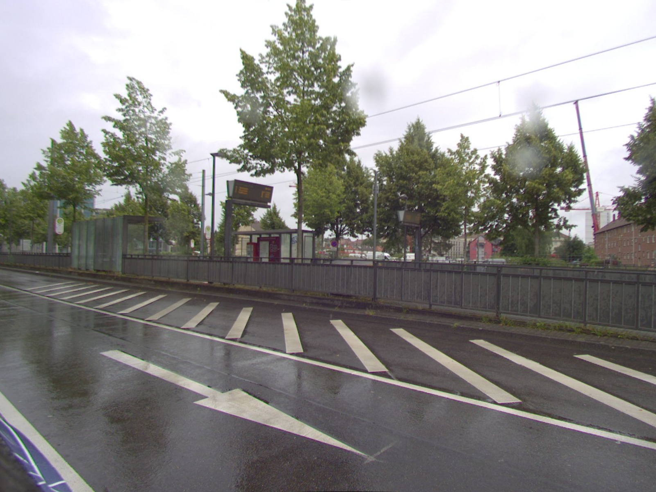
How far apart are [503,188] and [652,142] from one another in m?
9.06

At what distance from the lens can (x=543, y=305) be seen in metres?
6.90

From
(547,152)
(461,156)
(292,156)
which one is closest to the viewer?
(292,156)

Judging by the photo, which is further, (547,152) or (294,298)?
(547,152)

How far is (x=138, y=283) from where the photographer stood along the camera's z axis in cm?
1760

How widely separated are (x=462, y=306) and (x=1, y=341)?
323 inches

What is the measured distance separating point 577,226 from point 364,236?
2040 cm

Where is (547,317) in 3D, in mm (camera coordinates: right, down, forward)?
(3769, 1203, 6859)

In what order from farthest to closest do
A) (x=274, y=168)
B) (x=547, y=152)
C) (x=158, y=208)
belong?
(x=158, y=208) > (x=547, y=152) > (x=274, y=168)

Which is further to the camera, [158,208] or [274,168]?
[158,208]

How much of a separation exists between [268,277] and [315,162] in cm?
355

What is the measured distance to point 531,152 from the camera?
27510mm

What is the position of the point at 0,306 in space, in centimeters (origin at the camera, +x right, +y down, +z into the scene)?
(-942, 171, 1228)

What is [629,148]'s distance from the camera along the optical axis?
83.2 ft

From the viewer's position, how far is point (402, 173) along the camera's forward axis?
109 ft

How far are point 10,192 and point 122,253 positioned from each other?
95.4 ft

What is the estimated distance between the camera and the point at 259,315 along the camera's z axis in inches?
482

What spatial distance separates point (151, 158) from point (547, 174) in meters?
23.9

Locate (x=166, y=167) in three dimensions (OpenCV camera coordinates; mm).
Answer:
(-7175, -3419, 18646)

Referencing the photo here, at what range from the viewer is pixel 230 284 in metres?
13.2

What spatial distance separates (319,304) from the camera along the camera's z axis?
1037 cm

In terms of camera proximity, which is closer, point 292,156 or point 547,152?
point 292,156

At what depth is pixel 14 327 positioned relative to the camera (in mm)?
8596
